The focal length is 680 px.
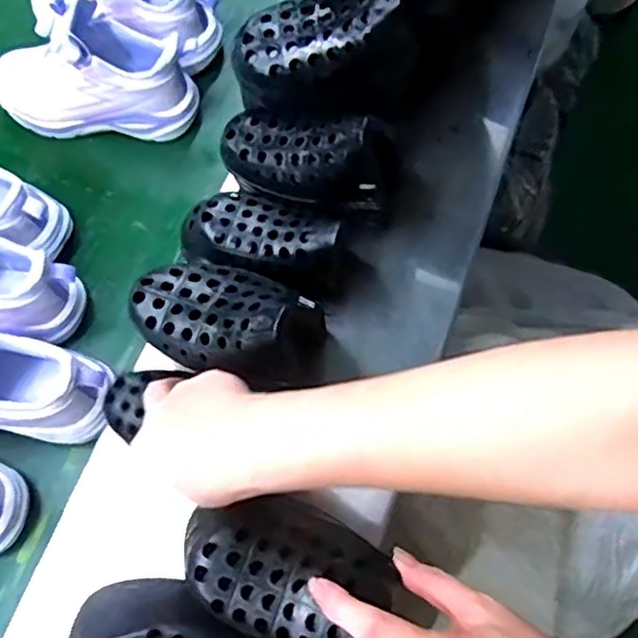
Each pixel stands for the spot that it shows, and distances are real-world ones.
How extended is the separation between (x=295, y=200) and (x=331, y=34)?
0.404 feet

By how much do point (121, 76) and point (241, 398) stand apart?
0.385 meters

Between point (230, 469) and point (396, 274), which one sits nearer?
point (230, 469)

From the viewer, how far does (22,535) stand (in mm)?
531

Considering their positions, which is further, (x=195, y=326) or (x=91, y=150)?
(x=91, y=150)

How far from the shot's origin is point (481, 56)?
0.686 metres

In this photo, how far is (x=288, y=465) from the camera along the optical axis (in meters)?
0.330

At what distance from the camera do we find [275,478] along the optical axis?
1.092 feet

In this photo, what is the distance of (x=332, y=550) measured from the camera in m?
0.393

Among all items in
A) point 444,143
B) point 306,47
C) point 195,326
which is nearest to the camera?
point 195,326

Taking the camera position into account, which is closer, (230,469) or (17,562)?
(230,469)

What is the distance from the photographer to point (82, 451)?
1.874 ft

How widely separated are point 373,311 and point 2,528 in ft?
1.102

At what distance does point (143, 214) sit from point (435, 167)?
0.276 m

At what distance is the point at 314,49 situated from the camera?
517mm

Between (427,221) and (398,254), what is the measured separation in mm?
45

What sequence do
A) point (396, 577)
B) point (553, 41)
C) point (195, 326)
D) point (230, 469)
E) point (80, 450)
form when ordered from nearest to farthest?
point (230, 469), point (396, 577), point (195, 326), point (80, 450), point (553, 41)

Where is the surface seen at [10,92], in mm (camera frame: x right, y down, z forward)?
(-303, -223, 664)

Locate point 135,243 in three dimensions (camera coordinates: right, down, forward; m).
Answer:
(-0.172, -0.071, 0.636)

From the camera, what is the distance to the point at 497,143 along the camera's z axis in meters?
0.672

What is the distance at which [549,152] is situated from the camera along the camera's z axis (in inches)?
46.76

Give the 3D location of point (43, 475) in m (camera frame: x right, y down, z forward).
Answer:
(-0.232, 0.132, 0.559)

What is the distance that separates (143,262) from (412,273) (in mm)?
246
